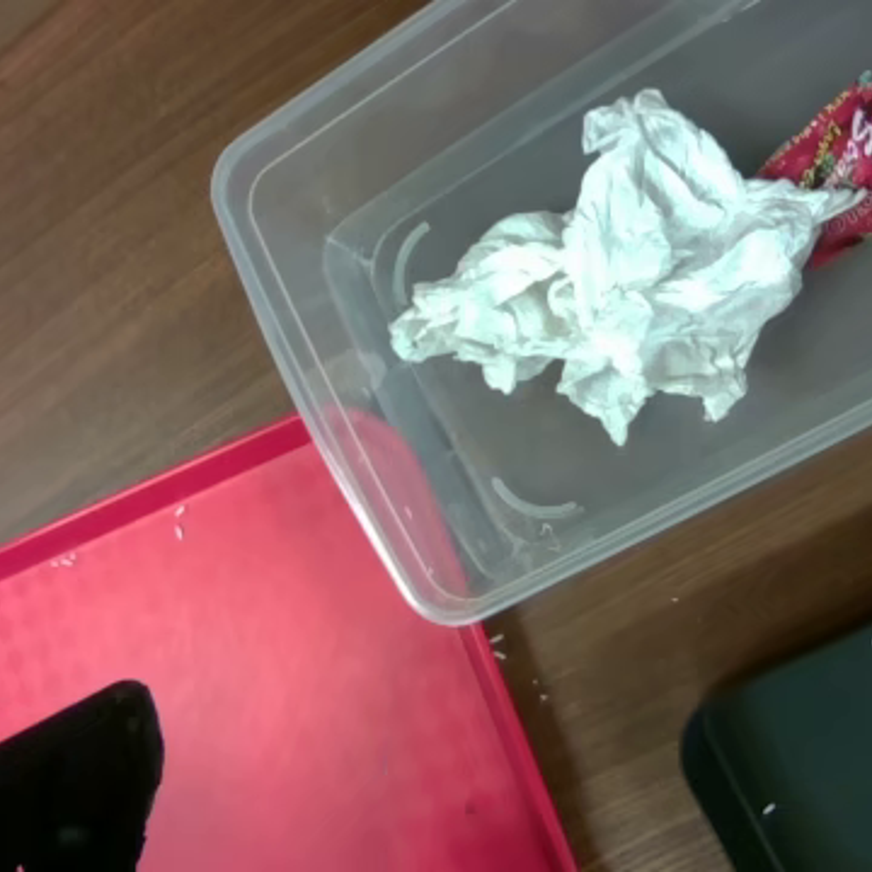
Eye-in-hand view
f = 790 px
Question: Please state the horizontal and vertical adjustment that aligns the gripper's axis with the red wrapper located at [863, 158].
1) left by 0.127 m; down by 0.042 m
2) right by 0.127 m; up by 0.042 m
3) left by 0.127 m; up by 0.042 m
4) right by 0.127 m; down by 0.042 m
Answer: 2

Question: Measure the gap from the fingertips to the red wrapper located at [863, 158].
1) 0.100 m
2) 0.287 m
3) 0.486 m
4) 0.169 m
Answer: 2

